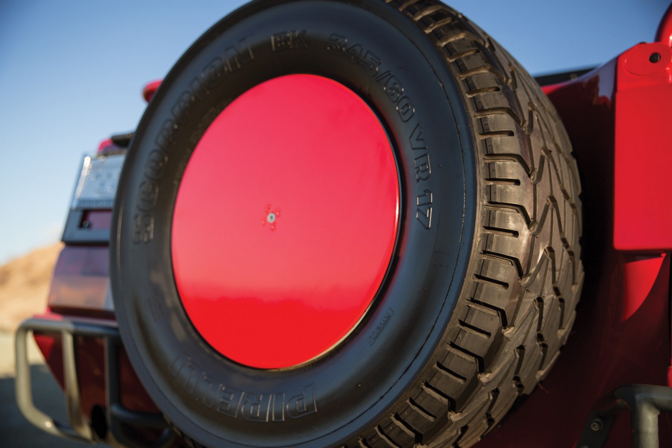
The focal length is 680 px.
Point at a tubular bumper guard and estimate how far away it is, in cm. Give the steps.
Pixel: (72, 388)
Edges: (19, 327), (159, 447)
Span in pixels = √((159 - 19)² + (447 - 327)²) = 184 px
Physical span ≈ 37.6 cm
Distance from the camera = focal length · physical span / span in pixels = 680 · 37.6 / 184 = 139.0 cm
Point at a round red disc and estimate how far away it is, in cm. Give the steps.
Pixel: (284, 222)
Edges: (250, 365), (320, 77)
Span in pixels = √((320 - 250)² + (365 - 77)²) = 296 px
Physical span ≈ 47.3 cm
Distance from the camera = focal length · physical span / span in pixels = 680 · 47.3 / 296 = 108.7 cm
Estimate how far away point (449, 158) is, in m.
0.949
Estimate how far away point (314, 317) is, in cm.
103.6
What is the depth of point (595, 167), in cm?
108.9
